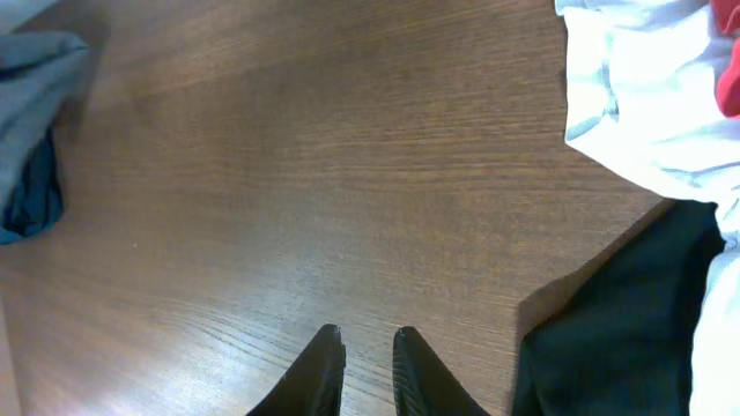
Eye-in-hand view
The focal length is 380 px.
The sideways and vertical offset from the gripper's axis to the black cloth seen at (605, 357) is 0.123m right and 0.080m down.
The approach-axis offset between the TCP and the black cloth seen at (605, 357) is 0.072m.
